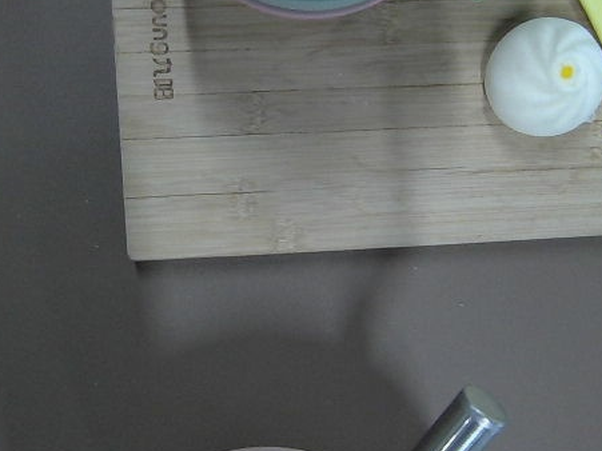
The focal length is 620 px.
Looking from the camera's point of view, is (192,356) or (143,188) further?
(192,356)

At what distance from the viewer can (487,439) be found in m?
0.23

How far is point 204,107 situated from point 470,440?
203 millimetres

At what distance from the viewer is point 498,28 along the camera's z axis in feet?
1.06

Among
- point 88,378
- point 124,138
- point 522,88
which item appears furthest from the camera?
point 88,378

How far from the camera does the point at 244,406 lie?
35.5 cm

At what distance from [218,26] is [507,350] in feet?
0.80

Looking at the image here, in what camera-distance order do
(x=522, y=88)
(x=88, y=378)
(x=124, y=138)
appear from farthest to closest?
(x=88, y=378) > (x=124, y=138) > (x=522, y=88)

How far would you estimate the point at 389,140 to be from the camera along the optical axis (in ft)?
1.08

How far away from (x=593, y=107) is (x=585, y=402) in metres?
0.17

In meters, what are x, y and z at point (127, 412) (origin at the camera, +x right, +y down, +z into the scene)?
(-0.098, 0.105, 0.352)

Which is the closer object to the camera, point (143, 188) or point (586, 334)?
point (143, 188)

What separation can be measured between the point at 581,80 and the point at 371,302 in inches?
6.24

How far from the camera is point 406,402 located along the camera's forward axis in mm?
358

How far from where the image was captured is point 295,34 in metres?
0.32

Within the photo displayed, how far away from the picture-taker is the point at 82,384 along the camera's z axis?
0.35m

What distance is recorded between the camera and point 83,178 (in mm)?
338

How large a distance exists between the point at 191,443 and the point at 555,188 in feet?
0.81

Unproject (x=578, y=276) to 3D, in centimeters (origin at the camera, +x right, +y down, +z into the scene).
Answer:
(15.9, 2.9, 35.5)

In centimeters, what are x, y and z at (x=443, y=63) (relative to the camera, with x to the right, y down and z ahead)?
(7.6, -8.6, 32.5)

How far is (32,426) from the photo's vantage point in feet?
1.15

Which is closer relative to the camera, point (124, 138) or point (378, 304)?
point (124, 138)

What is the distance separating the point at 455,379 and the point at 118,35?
0.870 ft
